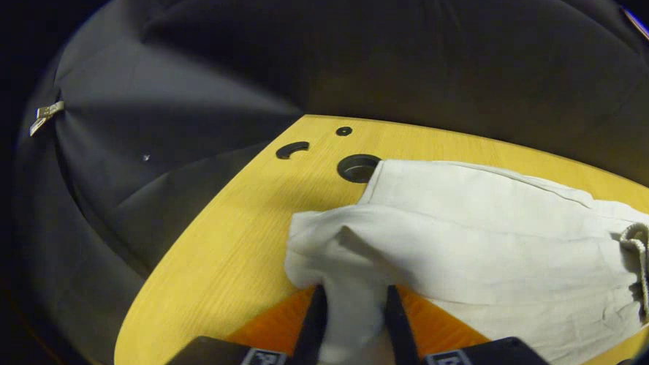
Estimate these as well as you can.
The Euclidean distance from the wooden tabletop at (224, 249) to the white trousers at (479, 242) measures 204 millimetres.
The camera is separated from the white trousers at (479, 242) by 137 millimetres.
When the spot at pixel (306, 139) and the wooden tabletop at (224, 249) are compared by distance to the camera, the closer is the wooden tabletop at (224, 249).
